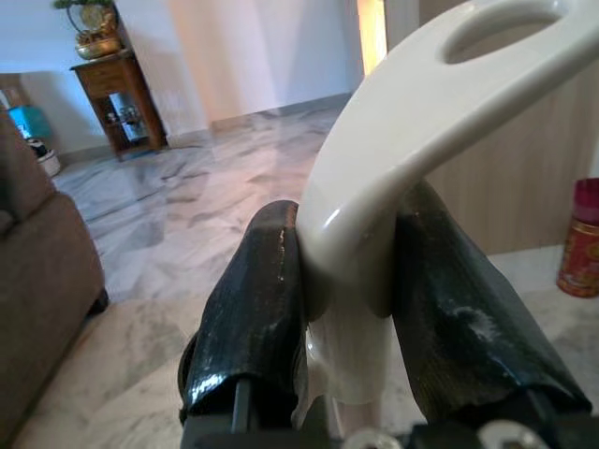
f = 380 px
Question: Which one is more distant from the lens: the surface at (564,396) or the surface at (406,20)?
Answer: The surface at (406,20).

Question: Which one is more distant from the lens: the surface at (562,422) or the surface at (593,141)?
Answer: The surface at (593,141).

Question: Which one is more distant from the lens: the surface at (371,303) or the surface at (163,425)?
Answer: The surface at (163,425).

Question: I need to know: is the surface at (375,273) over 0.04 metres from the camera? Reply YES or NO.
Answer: YES.

